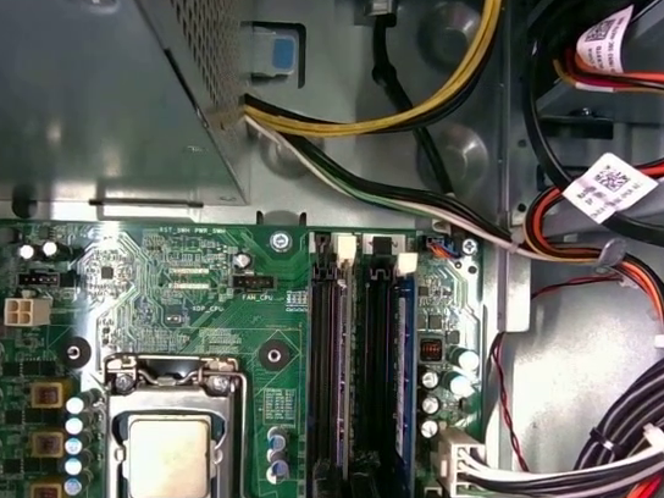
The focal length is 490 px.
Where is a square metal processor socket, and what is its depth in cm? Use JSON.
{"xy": [170, 446], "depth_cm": 17.7}
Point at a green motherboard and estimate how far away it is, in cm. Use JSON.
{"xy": [121, 382], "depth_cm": 17.9}
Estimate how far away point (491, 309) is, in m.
0.20
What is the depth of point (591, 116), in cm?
19.3
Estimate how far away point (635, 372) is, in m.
0.21
